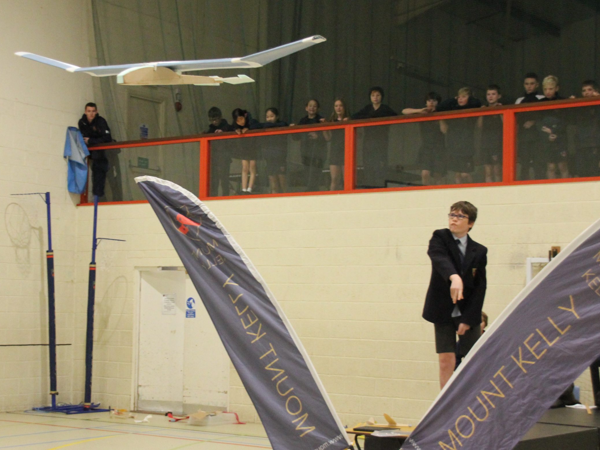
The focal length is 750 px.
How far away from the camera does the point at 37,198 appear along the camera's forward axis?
9434 millimetres

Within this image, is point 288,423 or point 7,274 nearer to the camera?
point 288,423

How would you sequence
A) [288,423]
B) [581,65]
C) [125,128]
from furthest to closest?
[125,128]
[581,65]
[288,423]

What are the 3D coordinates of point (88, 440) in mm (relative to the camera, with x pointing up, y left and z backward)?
(-1985, 1942, -6893)

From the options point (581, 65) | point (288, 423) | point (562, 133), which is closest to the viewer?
point (288, 423)

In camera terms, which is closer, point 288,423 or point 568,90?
point 288,423

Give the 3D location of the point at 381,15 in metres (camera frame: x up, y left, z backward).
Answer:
(2.79, -1.08, -9.93)

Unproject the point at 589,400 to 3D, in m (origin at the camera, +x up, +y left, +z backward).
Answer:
(-1.53, -2.53, -6.50)

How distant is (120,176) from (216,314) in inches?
242

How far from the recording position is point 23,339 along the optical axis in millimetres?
9185

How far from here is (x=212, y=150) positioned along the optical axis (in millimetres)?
8795

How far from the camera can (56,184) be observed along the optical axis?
964 cm

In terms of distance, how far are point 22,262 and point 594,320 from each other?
7644mm

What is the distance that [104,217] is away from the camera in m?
9.53

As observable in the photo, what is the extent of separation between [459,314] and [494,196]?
3.31 metres

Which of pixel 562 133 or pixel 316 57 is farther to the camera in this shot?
pixel 316 57

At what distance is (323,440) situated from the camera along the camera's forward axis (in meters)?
3.53

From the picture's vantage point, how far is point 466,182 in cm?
726

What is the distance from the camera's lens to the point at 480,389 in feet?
10.9

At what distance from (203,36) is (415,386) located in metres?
5.67

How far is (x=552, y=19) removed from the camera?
30.2 feet

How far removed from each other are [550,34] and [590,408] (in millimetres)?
5105

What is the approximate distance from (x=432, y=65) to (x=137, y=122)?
162 inches
